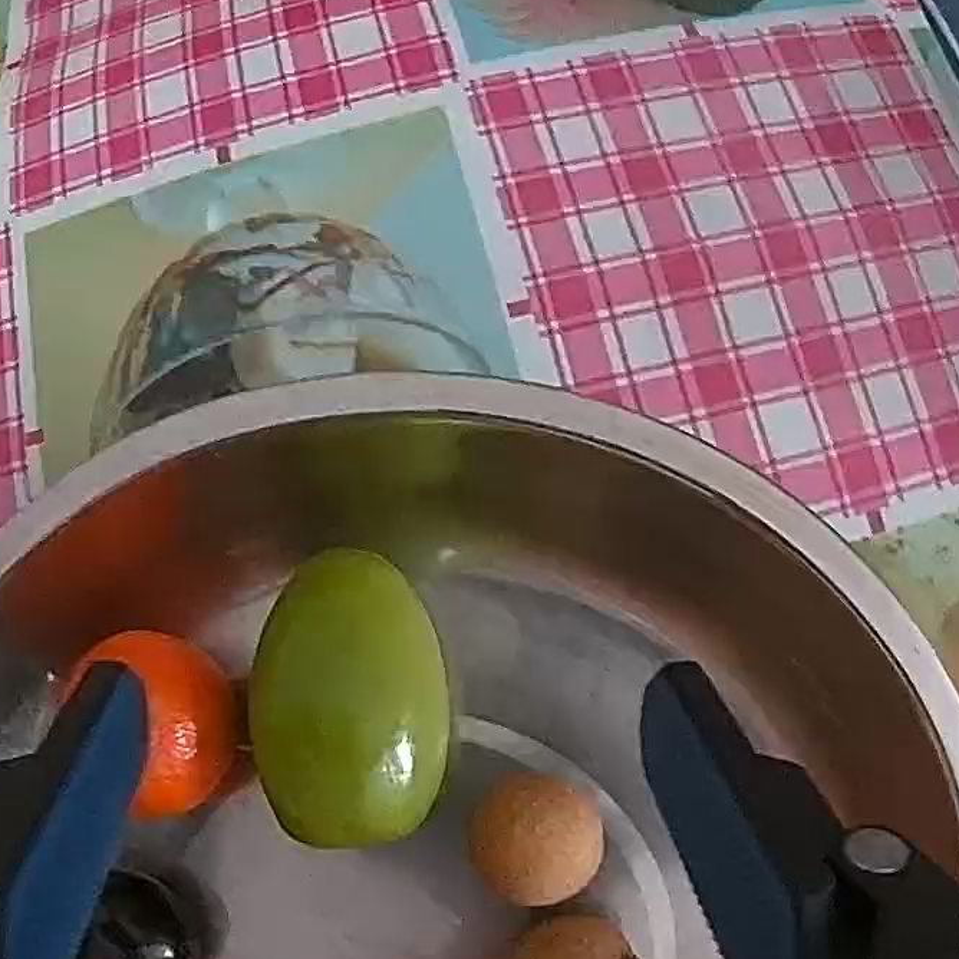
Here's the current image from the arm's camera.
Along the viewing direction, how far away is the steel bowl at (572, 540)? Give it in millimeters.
168 millimeters.

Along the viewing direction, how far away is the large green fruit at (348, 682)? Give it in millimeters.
150 millimeters.

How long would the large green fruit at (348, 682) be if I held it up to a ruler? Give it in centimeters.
5.5 centimeters.

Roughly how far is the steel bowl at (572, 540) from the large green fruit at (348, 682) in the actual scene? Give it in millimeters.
52 millimeters.

